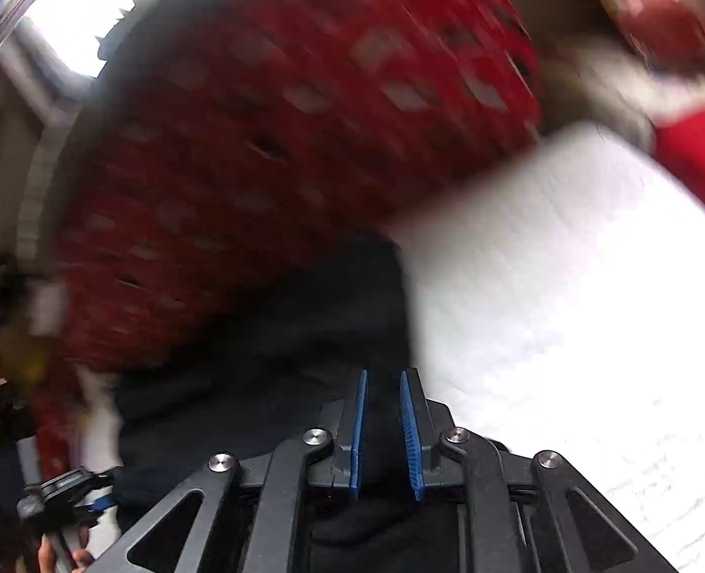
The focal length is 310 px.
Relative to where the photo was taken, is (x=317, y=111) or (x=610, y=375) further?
(x=317, y=111)

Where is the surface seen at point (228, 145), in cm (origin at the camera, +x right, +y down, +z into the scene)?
(-13.1, -14.6, 28.0)

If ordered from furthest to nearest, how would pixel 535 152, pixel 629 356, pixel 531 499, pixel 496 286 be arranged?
pixel 535 152, pixel 496 286, pixel 629 356, pixel 531 499

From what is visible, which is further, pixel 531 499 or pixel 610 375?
pixel 610 375

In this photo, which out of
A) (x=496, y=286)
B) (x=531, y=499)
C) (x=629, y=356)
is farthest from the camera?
(x=496, y=286)

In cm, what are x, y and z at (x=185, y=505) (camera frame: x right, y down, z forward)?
(-4.2, 5.2, 5.2)

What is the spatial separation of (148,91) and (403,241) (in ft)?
1.027

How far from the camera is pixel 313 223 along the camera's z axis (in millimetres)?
357

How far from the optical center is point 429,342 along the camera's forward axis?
0.185 meters

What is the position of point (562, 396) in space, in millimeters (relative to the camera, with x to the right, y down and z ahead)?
(101, 53, 117)

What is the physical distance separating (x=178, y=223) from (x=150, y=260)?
84mm

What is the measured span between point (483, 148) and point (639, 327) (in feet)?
0.858

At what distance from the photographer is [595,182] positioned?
0.597 feet

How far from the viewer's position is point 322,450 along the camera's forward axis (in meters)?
0.074

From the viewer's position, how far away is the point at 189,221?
0.335 meters

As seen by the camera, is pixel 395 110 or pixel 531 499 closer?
pixel 531 499

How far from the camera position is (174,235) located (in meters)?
0.345

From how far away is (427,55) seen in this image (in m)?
0.229

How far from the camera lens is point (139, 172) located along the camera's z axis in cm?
28.0

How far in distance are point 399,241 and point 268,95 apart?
19.3 cm

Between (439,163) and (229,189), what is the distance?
23.4cm

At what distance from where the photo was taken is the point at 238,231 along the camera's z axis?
355mm

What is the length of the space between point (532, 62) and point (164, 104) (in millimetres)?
387
